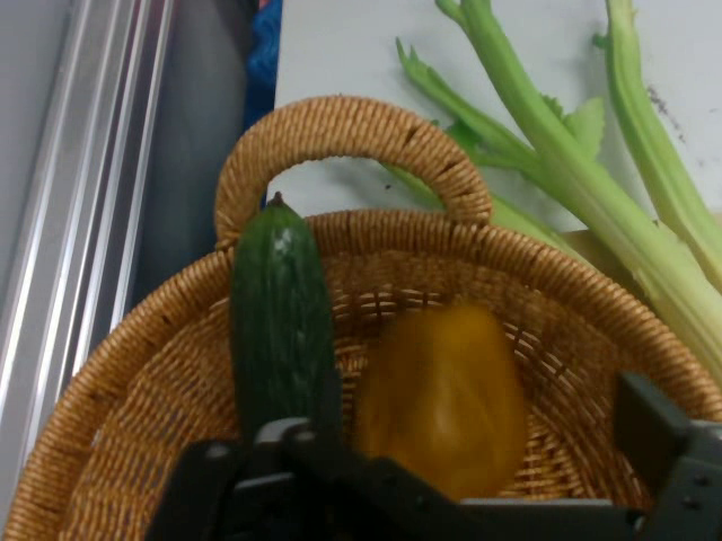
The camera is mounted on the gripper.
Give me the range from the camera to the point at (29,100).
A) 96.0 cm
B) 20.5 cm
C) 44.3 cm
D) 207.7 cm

C

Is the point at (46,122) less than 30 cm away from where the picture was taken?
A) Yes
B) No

B

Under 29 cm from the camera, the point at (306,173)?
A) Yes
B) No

B

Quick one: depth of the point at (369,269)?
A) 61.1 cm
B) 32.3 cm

B

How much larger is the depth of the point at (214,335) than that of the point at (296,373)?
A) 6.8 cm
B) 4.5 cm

A

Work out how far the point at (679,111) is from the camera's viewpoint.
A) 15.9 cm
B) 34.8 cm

B

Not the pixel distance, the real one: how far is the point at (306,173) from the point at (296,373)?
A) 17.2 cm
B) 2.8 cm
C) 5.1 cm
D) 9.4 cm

A

